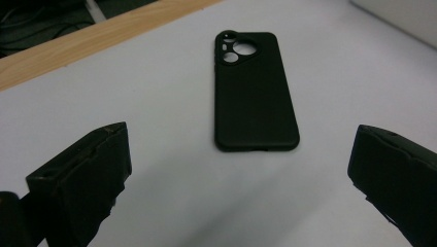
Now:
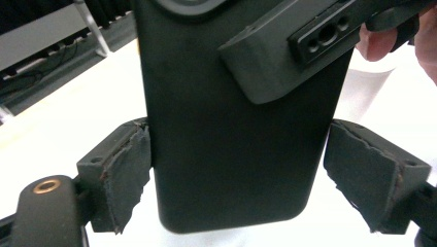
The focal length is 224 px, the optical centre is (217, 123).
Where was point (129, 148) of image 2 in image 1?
on the gripper
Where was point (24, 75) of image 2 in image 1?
out of view
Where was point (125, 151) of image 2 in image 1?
on the gripper
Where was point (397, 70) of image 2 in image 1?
out of view
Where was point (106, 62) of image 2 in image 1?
out of view
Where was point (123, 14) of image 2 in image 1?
out of view
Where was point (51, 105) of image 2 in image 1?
out of view
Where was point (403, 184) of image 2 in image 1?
out of view
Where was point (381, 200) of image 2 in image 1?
on the gripper
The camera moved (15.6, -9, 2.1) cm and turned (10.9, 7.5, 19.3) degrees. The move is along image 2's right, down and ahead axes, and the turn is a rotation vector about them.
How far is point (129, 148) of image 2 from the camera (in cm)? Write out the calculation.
Match in image 1: it moves with the camera, so can't triangulate
Estimated depth ≈ 7.4 cm
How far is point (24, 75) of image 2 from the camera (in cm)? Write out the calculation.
Match in image 1: out of view, so can't triangulate
Estimated depth ≈ 164.6 cm
